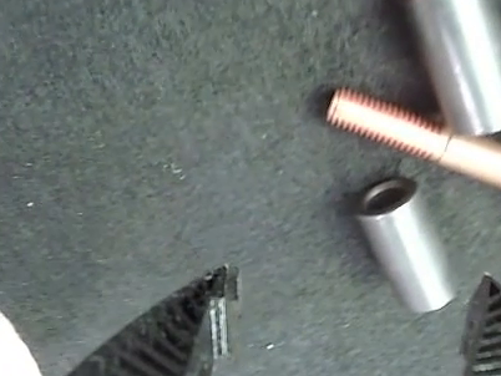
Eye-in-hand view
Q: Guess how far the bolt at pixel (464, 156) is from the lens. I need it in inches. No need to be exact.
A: About 6 in
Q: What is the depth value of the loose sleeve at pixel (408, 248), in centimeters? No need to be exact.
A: About 17 cm
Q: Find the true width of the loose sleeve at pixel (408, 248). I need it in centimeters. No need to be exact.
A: About 2 cm
